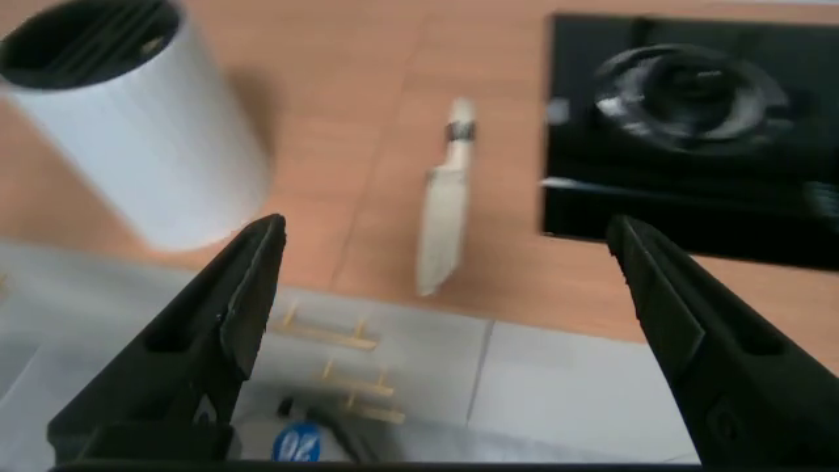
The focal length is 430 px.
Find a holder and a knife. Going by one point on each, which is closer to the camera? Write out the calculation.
Holder: at (138, 123), depth: about 33.5 cm
Knife: at (443, 202), depth: about 45.2 cm
Compare the depths: 33.5 < 45.2
Closer to the camera: holder
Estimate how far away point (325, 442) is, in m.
1.074
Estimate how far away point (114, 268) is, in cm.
55.7
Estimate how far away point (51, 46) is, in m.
0.335
